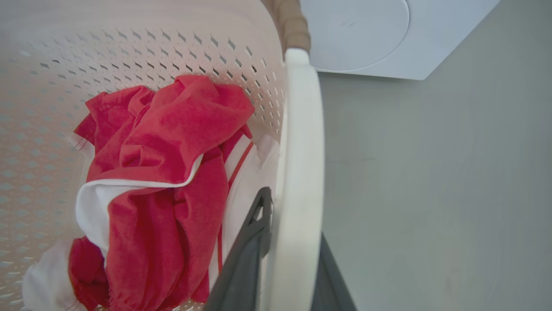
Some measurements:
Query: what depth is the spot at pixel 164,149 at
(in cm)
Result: 11.6 cm
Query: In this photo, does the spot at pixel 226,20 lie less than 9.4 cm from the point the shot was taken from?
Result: no
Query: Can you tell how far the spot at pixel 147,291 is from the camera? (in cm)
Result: 11.1 cm
